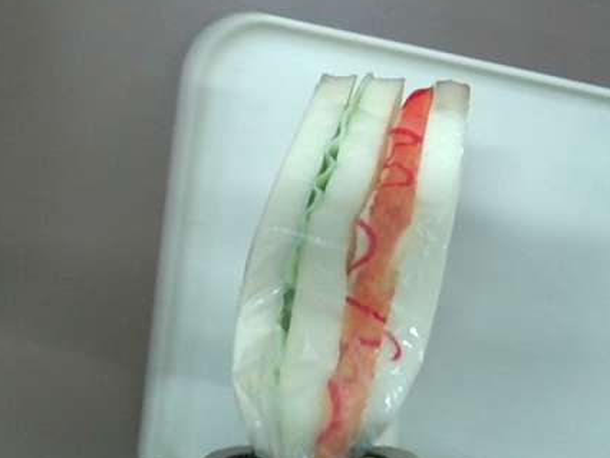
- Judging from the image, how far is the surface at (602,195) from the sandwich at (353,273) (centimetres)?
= 18.7
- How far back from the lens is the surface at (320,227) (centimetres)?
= 13.6
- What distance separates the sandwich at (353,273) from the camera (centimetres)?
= 13.0
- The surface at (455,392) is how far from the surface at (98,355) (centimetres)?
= 19.6
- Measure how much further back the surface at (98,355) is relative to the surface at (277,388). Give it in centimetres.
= 19.3
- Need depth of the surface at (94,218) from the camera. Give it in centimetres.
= 29.9
